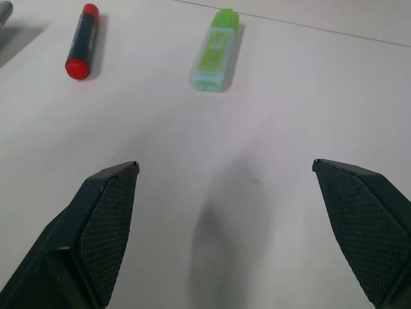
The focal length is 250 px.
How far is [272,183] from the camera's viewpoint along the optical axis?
147 millimetres

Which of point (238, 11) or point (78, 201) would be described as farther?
point (238, 11)

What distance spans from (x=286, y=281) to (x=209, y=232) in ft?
0.139

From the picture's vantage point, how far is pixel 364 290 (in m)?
0.071

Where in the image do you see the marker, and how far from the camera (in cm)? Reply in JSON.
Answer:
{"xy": [82, 42], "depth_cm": 23.3}

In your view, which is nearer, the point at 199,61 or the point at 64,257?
the point at 64,257

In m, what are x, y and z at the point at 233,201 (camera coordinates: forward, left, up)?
(0.142, -0.017, -0.026)

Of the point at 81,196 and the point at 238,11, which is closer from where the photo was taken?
the point at 81,196

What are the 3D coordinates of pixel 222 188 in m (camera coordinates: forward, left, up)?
(0.147, -0.012, -0.020)

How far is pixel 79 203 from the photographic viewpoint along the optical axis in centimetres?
6.5

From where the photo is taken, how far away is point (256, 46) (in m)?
0.237

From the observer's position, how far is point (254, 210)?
13.8cm

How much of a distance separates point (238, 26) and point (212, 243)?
0.696ft

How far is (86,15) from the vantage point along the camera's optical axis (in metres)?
0.260

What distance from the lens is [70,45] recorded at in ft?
0.839

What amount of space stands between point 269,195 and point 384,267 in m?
0.080

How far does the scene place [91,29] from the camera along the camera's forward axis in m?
0.250

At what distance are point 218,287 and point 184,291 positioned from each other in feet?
0.052
